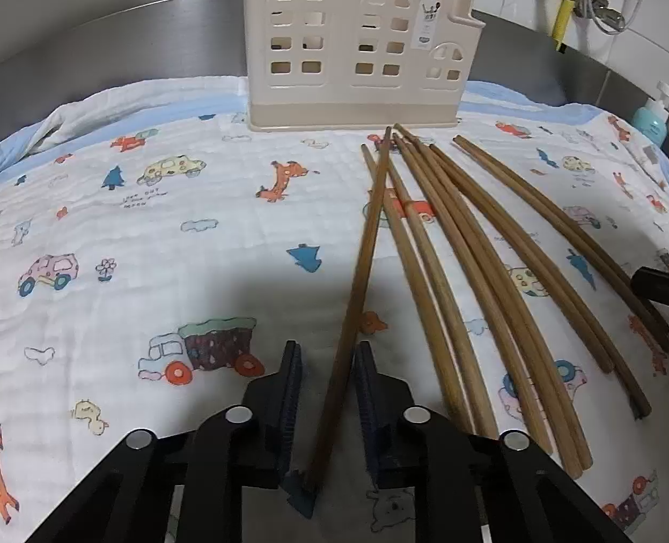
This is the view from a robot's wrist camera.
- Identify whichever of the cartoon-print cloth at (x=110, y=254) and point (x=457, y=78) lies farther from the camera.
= point (x=457, y=78)
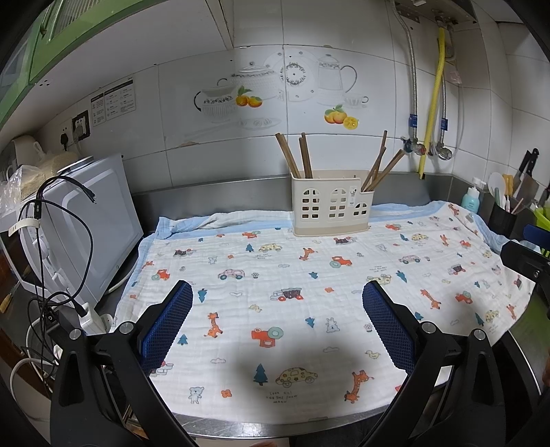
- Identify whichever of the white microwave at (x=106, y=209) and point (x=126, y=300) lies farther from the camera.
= white microwave at (x=106, y=209)
